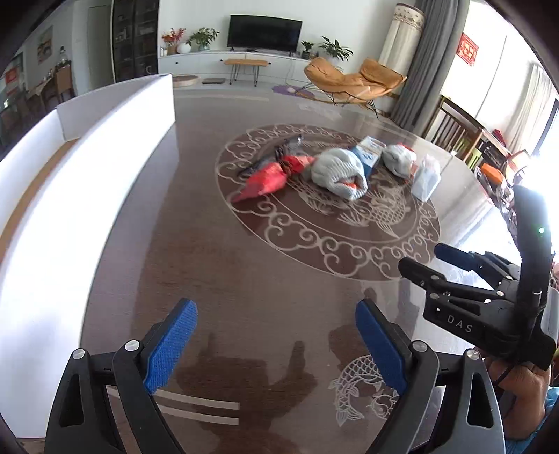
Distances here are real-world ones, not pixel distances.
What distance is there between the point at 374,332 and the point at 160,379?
9.4 centimetres

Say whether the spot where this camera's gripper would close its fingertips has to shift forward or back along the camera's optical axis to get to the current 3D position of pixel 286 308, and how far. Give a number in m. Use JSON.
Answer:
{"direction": "forward", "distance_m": 0.042}

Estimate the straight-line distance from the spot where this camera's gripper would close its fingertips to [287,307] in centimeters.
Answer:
4.9

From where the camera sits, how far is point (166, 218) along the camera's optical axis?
0.205 m

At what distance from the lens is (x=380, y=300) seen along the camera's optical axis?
7.41 inches

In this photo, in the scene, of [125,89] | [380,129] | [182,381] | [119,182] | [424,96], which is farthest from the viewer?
[424,96]

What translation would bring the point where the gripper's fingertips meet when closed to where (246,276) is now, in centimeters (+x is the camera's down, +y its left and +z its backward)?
(-0.6, 2.3, -5.4)

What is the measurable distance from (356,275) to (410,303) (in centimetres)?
7.3

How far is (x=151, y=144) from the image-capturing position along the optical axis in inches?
10.27

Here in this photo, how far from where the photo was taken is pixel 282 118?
14.93 inches

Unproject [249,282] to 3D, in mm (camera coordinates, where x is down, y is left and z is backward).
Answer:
(34, 20, -181)

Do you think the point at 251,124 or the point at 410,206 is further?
the point at 251,124

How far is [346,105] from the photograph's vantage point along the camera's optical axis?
1.988 m

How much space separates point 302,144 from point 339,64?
275.9 centimetres

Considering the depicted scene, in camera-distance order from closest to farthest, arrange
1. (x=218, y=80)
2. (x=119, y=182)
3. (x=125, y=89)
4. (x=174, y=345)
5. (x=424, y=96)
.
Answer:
1. (x=174, y=345)
2. (x=119, y=182)
3. (x=125, y=89)
4. (x=424, y=96)
5. (x=218, y=80)

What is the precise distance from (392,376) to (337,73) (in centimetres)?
229.9

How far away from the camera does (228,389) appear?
0.423ft

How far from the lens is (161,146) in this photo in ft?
0.917

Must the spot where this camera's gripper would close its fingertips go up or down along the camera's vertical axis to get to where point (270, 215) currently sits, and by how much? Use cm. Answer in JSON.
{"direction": "up", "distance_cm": 6.4}

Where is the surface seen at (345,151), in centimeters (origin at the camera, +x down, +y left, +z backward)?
(-12.2, -9.5, -25.7)

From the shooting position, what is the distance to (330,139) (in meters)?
0.357

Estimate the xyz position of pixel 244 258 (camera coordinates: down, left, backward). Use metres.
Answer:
(0.014, 0.026, -0.194)

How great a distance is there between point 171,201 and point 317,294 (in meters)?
0.182

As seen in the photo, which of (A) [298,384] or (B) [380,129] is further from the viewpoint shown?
(B) [380,129]

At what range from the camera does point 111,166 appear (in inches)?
6.70

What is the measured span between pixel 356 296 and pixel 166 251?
18.4 cm

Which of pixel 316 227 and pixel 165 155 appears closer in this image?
pixel 316 227
